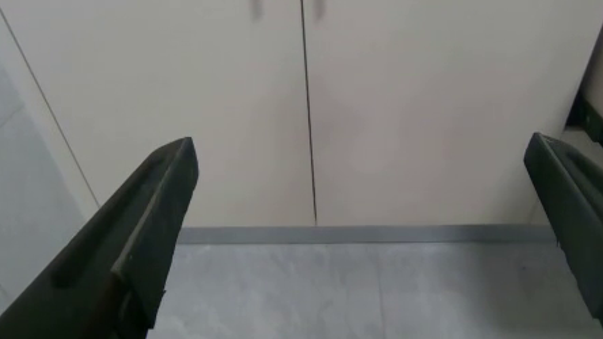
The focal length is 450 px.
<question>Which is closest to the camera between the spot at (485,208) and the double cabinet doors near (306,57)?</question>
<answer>It's the double cabinet doors near (306,57).</answer>
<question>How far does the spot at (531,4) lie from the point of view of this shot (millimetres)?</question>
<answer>566 millimetres from the camera.</answer>
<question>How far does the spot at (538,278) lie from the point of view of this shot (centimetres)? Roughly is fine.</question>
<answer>87 centimetres from the camera.</answer>
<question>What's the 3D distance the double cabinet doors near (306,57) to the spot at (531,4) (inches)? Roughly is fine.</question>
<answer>Somewhere around 12 inches.</answer>
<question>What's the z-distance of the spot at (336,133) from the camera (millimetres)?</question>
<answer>That's 729 millimetres.</answer>
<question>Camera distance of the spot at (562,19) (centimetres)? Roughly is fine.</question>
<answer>The camera is 57 centimetres from the spot at (562,19).</answer>
